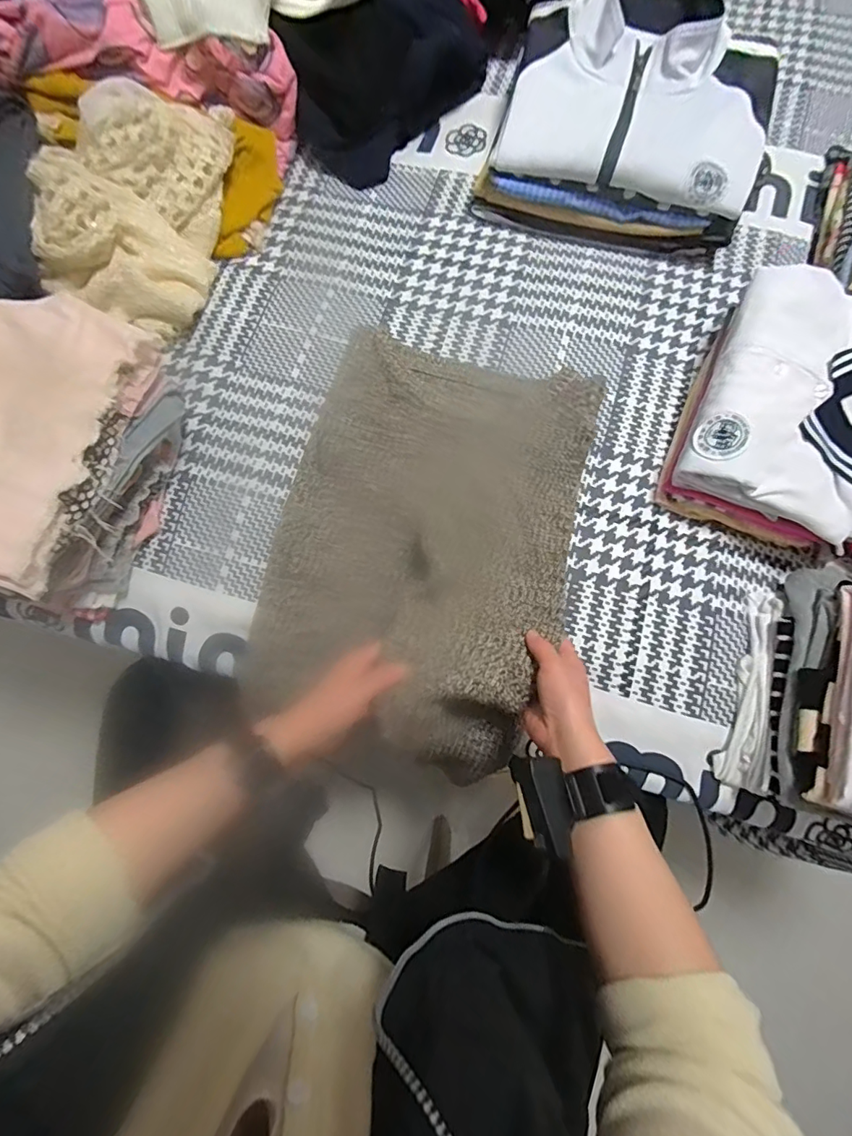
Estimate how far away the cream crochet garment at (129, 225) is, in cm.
56.9
